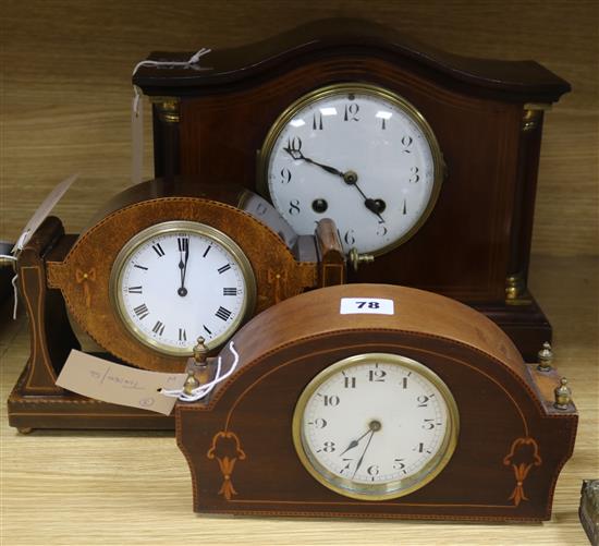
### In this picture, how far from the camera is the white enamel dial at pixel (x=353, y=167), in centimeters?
106.6

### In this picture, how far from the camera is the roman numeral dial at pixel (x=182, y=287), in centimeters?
99.4

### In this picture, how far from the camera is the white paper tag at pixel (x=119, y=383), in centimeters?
95.4

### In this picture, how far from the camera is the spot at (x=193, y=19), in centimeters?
117.8

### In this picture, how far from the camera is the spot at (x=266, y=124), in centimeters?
105.7

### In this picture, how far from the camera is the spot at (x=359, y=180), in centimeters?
106.9

